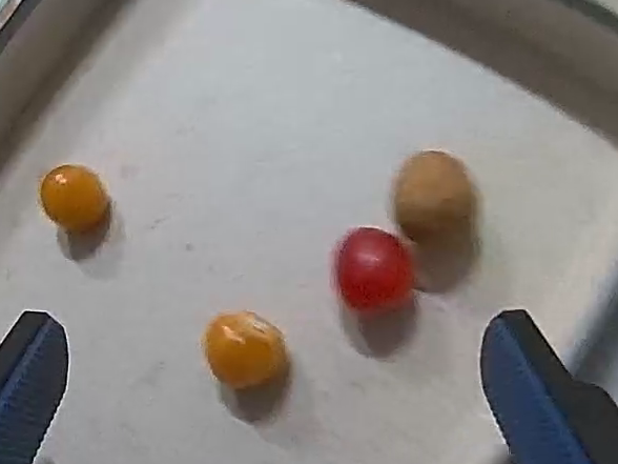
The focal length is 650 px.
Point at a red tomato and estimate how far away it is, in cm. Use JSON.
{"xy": [374, 267], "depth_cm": 16.4}
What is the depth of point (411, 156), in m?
0.174
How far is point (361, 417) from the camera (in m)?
0.170
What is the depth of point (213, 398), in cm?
18.2
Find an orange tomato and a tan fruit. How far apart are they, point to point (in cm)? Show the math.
Orange tomato: at (247, 349), depth ~ 16.7 cm
Tan fruit: at (434, 197), depth ~ 16.4 cm
Gap across the image ~ 6.4 cm
Depth gap = 16.7 - 16.4 = 0.3 cm
Total distance = sqrt(gap across the image**2 + depth gap**2) = sqrt(6.4**2 + 0.3**2) = 6.4 cm
